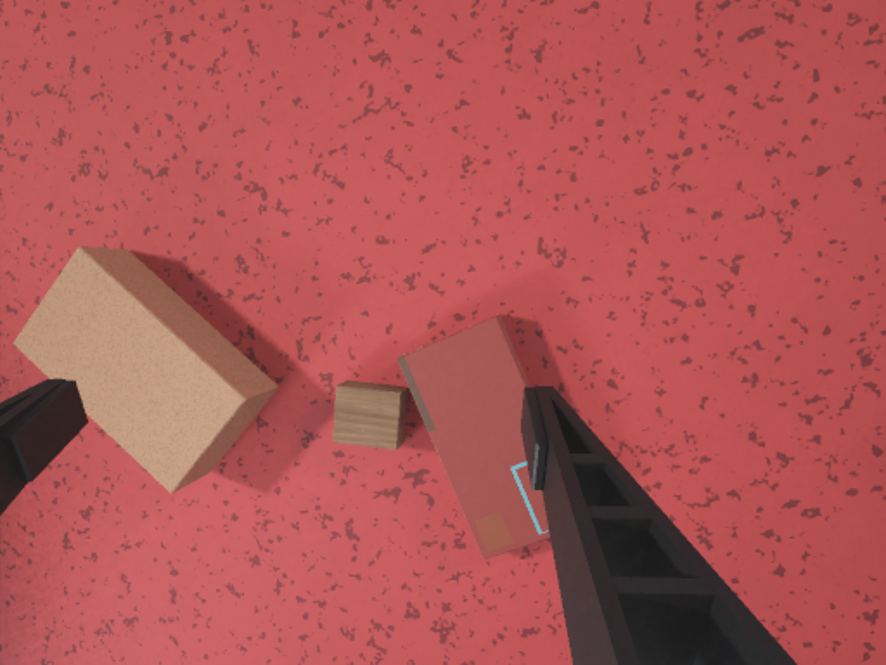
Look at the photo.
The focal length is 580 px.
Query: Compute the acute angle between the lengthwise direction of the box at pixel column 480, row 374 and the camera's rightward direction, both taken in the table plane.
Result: 66 deg
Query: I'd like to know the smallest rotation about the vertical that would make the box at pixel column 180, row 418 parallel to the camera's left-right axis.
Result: 40 deg
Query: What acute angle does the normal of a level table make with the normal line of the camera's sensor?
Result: 11 deg
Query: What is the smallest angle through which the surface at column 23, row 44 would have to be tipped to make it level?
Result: 0 deg
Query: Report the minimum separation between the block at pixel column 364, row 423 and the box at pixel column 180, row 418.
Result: 4.2 centimetres
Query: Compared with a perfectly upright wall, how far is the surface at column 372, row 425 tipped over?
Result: 90 deg
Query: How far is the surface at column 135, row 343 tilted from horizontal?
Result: 0 deg
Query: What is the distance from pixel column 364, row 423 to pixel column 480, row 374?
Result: 7.1 centimetres
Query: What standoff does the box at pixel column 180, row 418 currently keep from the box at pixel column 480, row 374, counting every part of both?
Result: 8.1 centimetres
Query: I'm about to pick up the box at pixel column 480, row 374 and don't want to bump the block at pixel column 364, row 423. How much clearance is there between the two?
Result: 0.6 centimetres
